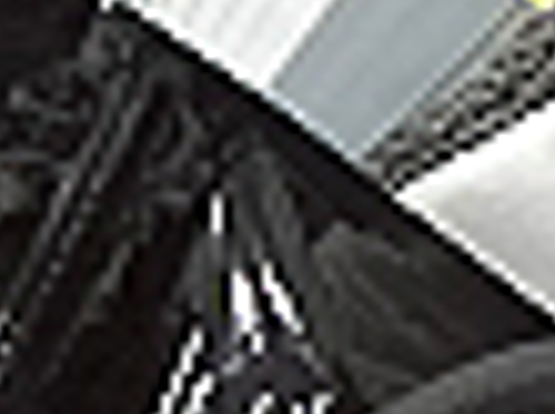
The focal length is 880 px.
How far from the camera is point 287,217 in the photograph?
20.3 centimetres

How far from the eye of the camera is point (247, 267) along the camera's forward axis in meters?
0.199

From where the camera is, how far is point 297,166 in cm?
20.5

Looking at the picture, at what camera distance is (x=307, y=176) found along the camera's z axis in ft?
0.674
